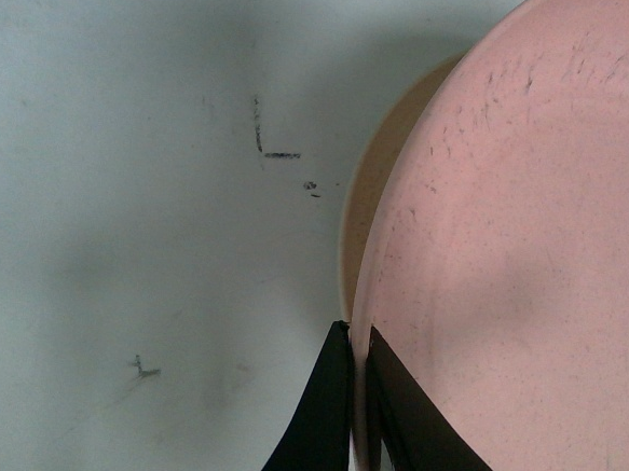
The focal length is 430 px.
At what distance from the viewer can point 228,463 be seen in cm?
17.2

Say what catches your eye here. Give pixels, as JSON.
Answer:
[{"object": "beige plate", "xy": [363, 207]}]

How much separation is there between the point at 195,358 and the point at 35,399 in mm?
60

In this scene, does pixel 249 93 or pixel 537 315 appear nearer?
pixel 537 315

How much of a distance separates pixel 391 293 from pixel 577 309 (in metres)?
0.069

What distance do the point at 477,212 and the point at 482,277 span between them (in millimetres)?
19

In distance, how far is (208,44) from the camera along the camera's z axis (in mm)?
196

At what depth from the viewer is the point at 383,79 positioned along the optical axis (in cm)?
21.6

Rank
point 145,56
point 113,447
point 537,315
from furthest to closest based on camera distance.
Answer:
point 145,56, point 113,447, point 537,315

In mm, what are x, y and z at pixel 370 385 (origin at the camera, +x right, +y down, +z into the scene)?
(11, 28, 82)

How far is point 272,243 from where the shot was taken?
0.189 meters

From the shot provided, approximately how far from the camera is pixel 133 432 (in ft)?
0.539

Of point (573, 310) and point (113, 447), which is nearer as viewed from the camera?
point (573, 310)

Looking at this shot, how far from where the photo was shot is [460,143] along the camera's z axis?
0.125m

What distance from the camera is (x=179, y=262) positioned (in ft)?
0.582

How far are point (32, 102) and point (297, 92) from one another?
0.368ft

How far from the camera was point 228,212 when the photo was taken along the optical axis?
0.186 meters

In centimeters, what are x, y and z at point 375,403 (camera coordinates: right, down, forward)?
(1.1, 3.1, 7.8)
